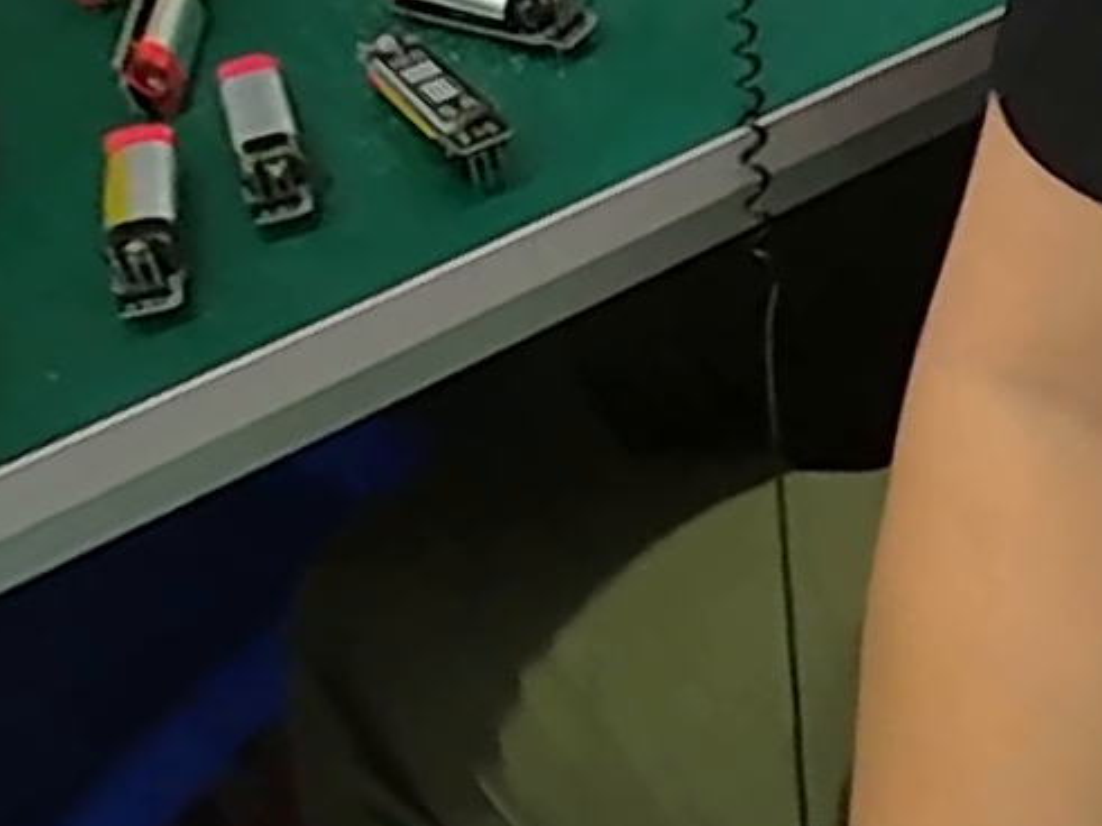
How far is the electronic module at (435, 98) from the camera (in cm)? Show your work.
Endpoints: (361, 43), (500, 169)
Physical size: about 5.0 cm
Apparent size = sqrt((500 - 361)^2 + (169 - 43)^2) = 188 px
Focal length: about 1430 px
Depth = focal length * physical size / apparent size = 1430 * 5.0 / 188 = 38.0 cm
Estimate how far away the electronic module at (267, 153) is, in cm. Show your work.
Endpoints: (240, 56), (291, 230)
Physical size: about 4.7 cm
Apparent size = sqrt((291 - 240)^2 + (230 - 56)^2) = 181 px
Depth = focal length * physical size / apparent size = 1430 * 4.7 / 181 = 37.1 cm
